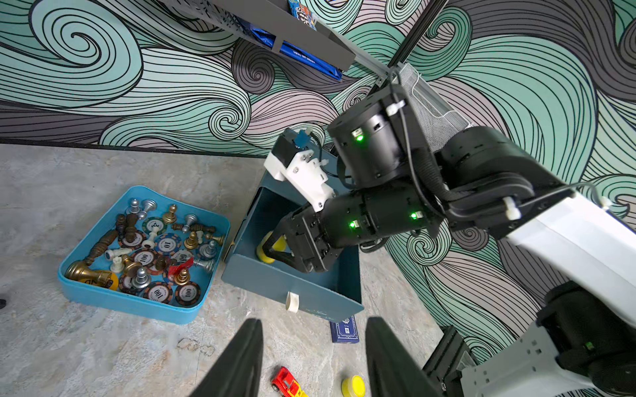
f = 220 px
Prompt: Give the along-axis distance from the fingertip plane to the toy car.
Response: 137 mm

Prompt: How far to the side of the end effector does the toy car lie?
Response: left 45 mm

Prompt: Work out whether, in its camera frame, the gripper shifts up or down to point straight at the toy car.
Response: down

